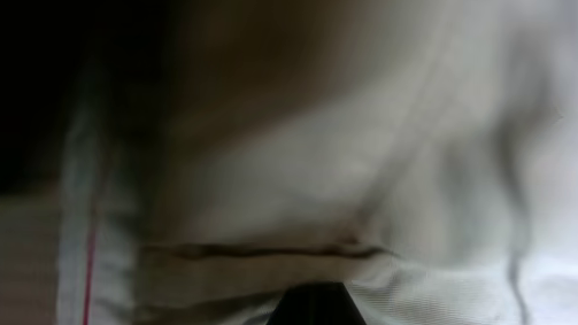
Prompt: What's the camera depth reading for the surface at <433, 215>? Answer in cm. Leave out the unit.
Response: 9.7

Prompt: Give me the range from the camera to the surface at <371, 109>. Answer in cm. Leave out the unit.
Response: 8.4

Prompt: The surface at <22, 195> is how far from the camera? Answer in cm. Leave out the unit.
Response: 8.8

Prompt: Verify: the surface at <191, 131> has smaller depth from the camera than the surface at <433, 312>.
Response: yep

